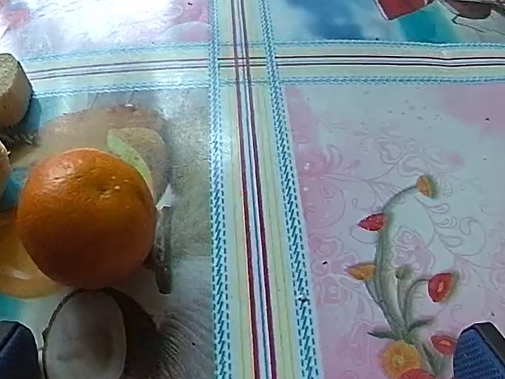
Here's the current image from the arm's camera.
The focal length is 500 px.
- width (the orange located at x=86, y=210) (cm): 3.3
